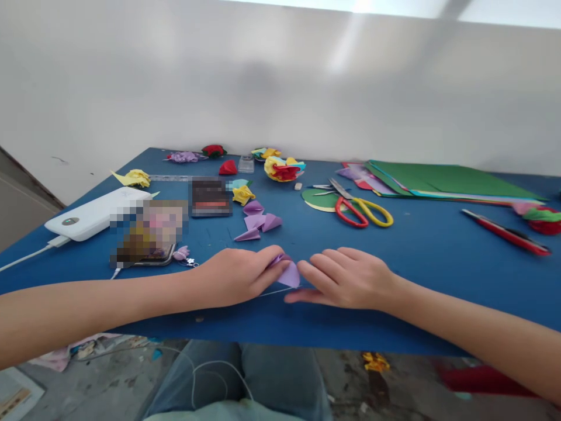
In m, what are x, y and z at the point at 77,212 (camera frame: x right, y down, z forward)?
(-0.317, 0.005, 0.231)

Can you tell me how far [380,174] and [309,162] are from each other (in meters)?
0.210

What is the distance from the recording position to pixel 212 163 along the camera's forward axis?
531 mm

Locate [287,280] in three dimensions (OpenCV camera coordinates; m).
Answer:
(0.007, 0.102, 0.211)

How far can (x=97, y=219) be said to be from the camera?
0.234 meters

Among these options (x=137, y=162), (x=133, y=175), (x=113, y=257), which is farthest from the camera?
(x=137, y=162)

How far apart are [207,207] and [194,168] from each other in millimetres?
230

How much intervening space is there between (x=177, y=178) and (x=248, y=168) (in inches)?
7.72

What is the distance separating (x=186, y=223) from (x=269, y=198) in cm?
19.4

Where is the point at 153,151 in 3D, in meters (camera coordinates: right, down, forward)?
(-0.397, -0.249, 0.516)

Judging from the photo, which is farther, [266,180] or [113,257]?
[266,180]

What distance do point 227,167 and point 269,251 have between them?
34.3 cm

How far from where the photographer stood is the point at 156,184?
37.9 centimetres

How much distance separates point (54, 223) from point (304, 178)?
0.510 meters

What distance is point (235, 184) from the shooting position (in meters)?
0.387

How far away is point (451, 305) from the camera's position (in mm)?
223

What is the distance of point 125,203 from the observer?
273mm

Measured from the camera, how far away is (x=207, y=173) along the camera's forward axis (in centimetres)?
46.8

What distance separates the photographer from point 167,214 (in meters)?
0.290

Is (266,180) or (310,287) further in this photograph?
(266,180)

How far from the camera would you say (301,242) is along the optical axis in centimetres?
32.1

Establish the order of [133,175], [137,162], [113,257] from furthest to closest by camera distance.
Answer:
[137,162] → [133,175] → [113,257]

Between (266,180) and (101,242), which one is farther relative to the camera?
(266,180)
